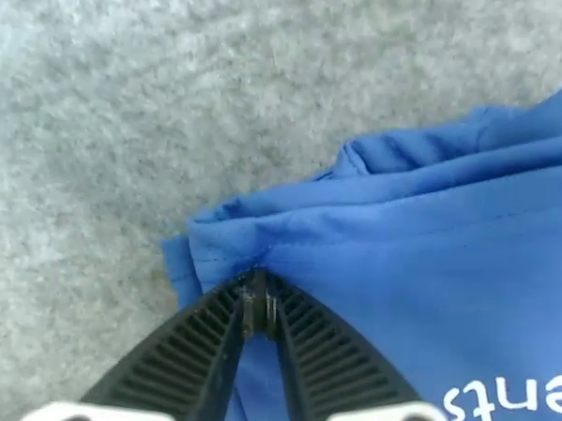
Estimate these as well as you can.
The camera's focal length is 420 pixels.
**Question:** Where along the depth axis is point (125, 319), counting from the camera? No need to be exact.
**Answer:** 0.14 m

**Question:** Estimate the camera's range to point (540, 304). No need to be exact.
**Answer:** 0.12 m

**Question:** Can you tell how far point (444, 386) is from the camera? No need to be exact.
**Answer:** 0.13 m

**Question:** please estimate depth for point (430, 289)
No need to be exact.
**Answer:** 0.13 m

**Question:** What's the distance to point (357, 22) from the camera position? No need to be exact.
**Answer:** 0.12 m

**Question:** what depth is point (553, 258) at
No need to be exact.
**Answer:** 0.12 m

**Question:** In this picture, how far from the camera is point (53, 53)? No need to be exact.
**Answer:** 0.12 m

